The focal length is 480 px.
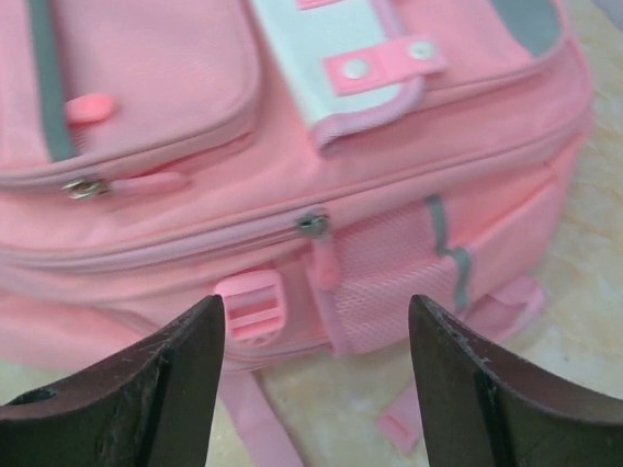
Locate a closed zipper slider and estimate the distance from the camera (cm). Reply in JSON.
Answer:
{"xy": [312, 224], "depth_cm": 22.3}

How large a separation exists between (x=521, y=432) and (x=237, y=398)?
271 mm

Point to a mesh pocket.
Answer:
(381, 269)

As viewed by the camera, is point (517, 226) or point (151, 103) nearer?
point (151, 103)

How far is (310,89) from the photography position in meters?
0.223

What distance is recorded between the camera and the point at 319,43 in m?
0.234

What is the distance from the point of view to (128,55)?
0.727ft

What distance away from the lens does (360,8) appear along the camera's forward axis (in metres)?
0.242

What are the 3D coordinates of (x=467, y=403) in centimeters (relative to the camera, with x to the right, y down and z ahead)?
(3.0, 3.3, 9.0)

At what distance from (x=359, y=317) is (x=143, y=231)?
0.117m

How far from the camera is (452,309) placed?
0.272 m

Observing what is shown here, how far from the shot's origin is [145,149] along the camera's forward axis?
0.680ft

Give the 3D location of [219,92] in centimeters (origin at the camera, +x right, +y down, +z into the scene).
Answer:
(-4.0, -6.2, 21.3)

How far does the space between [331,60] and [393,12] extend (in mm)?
46

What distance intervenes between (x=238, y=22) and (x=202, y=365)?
0.564ft

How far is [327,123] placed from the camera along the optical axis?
0.707 feet

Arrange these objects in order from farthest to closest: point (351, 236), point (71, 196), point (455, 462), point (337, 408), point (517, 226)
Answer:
point (337, 408)
point (517, 226)
point (351, 236)
point (71, 196)
point (455, 462)

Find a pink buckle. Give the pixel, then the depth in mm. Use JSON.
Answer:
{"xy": [251, 304], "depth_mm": 232}

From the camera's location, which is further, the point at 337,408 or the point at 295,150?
the point at 337,408

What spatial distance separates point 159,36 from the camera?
0.226 m
